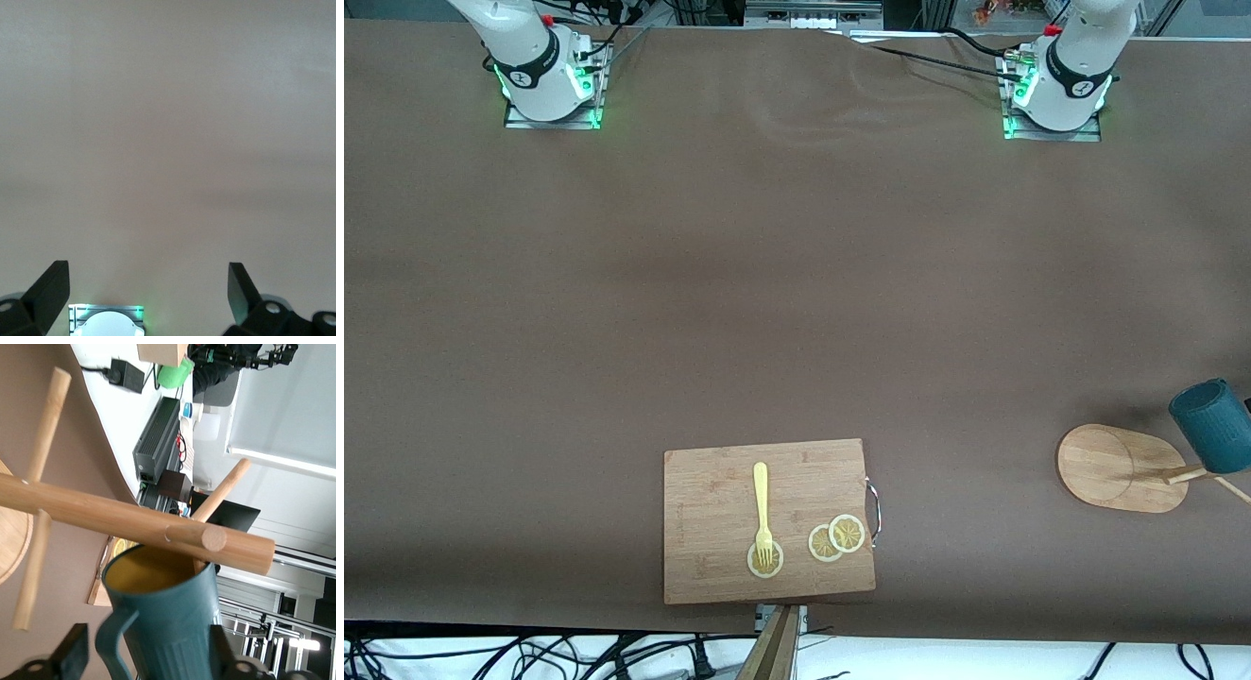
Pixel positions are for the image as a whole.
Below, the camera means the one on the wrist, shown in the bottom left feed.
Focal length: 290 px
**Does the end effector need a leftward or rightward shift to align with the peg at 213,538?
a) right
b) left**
a

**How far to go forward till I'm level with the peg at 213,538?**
19 millimetres

